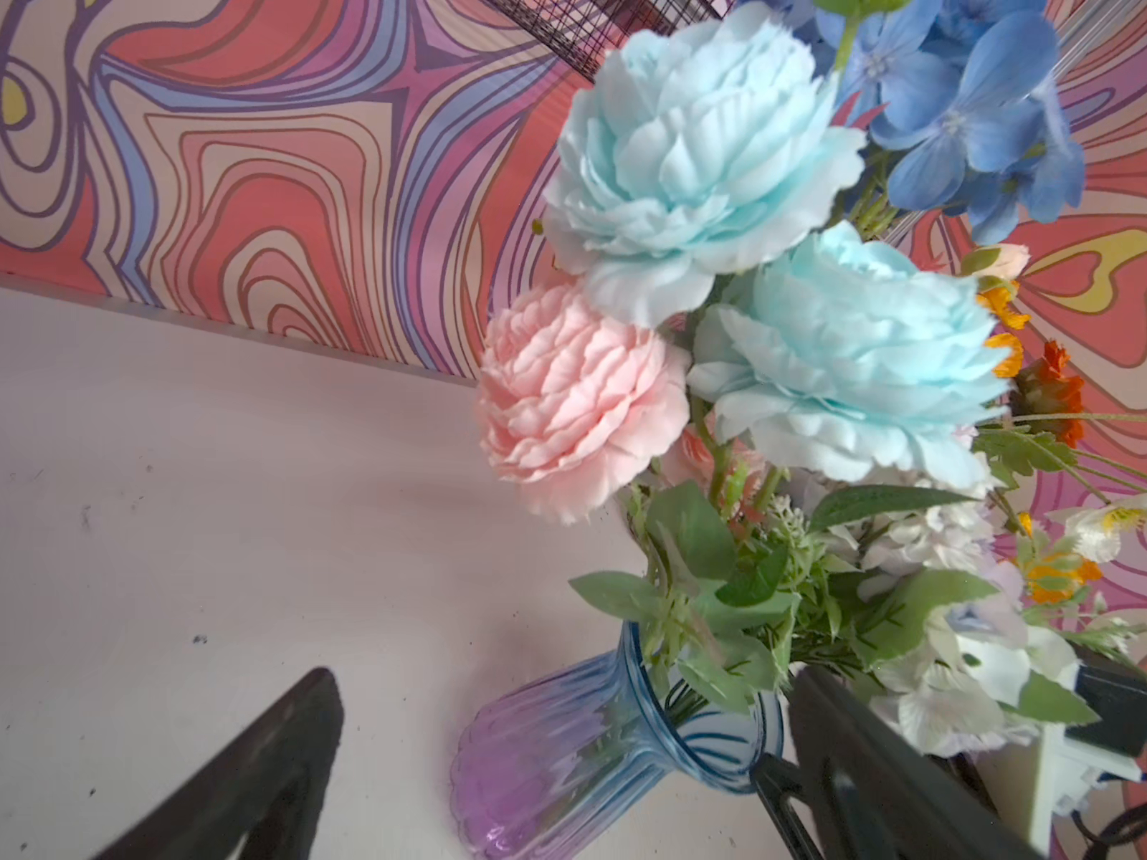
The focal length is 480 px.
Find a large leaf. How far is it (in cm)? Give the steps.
Pixel: (677, 509)
Edges: (661, 491), (725, 580)
Size in pixels = √((725 - 661)² + (580 - 491)²) = 110 px
Actual size ≈ 3.7 cm
Depth = focal length · actual size / size in pixels = 480 · 3.7 / 110 = 16.1 cm
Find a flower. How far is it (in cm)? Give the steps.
Pixel: (706, 163)
Edges: (619, 49), (755, 265)
Size in pixels = √((755 - 619)² + (265 - 49)²) = 255 px
Actual size ≈ 5.3 cm
Depth = focal length · actual size / size in pixels = 480 · 5.3 / 255 = 10.0 cm
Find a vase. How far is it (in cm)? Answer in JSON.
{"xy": [572, 744], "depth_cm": 27.6}
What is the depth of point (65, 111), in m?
0.371
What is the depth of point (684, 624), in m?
0.183
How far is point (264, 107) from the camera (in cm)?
41.4
